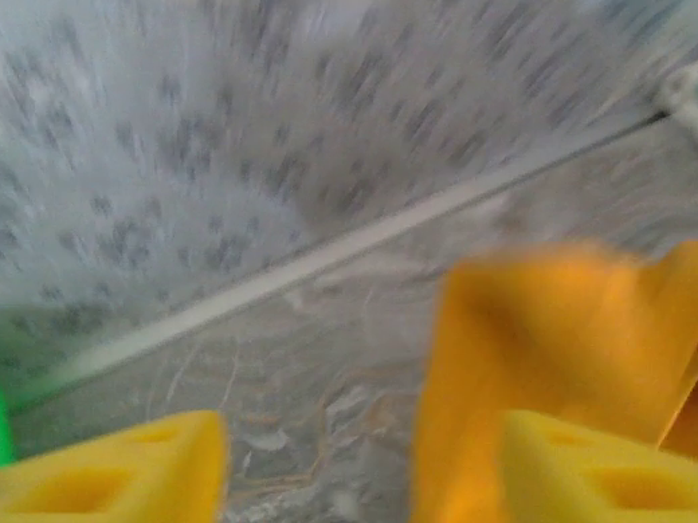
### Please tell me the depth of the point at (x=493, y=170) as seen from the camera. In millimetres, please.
Depth: 513 millimetres.

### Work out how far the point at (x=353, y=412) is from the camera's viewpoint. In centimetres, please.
It's roughly 39.8 centimetres from the lens.

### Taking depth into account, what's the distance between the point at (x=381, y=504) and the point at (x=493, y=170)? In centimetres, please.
Just about 31.8 centimetres.

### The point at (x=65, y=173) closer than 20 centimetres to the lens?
no

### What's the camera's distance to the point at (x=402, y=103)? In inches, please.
Its depth is about 14.5 inches.

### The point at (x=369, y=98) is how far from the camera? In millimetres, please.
Estimated at 344 millimetres.

